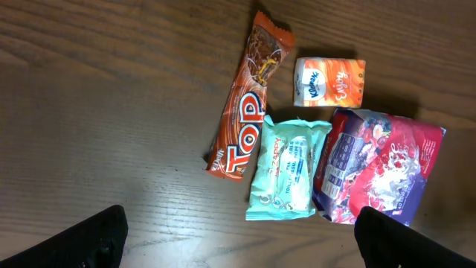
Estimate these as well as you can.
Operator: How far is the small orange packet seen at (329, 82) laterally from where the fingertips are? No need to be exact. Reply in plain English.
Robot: Measured left/right from the fingertips, the small orange packet seen at (329, 82) sits 95 millimeters right.
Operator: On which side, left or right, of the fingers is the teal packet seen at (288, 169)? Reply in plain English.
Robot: For alignment with the teal packet seen at (288, 169), the direction of travel is right.
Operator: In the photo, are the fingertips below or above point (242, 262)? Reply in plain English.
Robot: The fingertips appear above point (242, 262) in the photo.
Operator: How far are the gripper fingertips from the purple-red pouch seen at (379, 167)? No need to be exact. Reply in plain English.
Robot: Measured from the fingertips, the purple-red pouch seen at (379, 167) is 219 millimeters away.
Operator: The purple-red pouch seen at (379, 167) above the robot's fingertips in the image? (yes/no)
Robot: Yes.
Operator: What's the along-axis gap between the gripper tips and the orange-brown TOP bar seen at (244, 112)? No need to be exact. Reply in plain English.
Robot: Along the tool axis, the orange-brown TOP bar seen at (244, 112) sits beyond the tool tip by 166 millimeters.
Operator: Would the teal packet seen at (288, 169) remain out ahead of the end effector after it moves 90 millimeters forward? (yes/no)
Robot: Yes
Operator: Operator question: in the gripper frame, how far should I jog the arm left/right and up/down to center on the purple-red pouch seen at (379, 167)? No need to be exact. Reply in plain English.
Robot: To line the gripper up with the purple-red pouch seen at (379, 167) in its own frame, it should move 149 millimeters right and 71 millimeters down.
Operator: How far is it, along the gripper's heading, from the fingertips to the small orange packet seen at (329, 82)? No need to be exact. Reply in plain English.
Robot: To be level with the small orange packet seen at (329, 82), the gripper must still advance 179 millimeters.
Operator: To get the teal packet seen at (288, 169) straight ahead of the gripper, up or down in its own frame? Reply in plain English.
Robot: In gripper coordinates, pointing straight at the teal packet seen at (288, 169) requires the gripper to move down.
